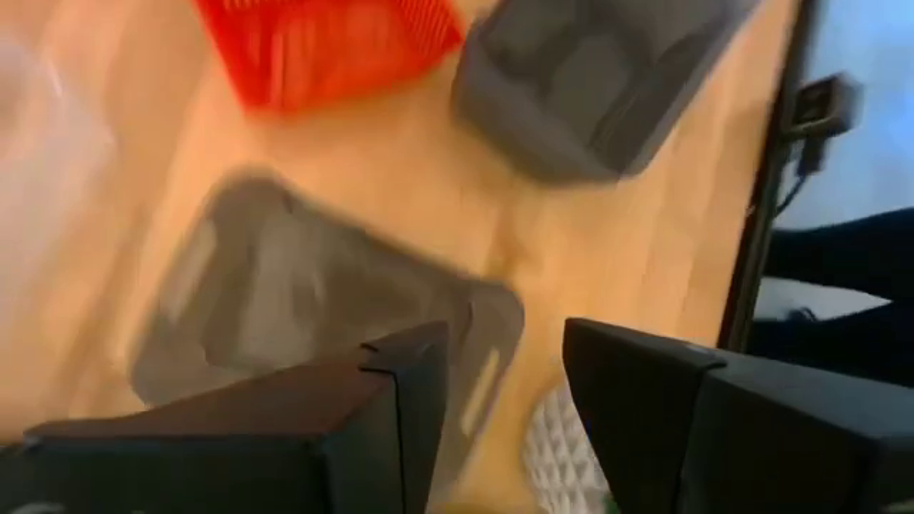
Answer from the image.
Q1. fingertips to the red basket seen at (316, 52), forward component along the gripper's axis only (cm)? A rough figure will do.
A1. 27 cm

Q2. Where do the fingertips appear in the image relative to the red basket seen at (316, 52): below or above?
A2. Below

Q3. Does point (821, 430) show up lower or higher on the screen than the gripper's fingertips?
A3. Lower

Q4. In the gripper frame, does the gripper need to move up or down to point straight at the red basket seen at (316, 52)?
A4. Up

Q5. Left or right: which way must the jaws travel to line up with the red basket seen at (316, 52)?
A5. Left

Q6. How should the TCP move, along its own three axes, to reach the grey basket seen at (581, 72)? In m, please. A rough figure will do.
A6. Right by 0.08 m, up by 0.07 m, forward by 0.28 m

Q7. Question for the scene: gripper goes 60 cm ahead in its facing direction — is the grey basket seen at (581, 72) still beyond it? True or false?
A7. False

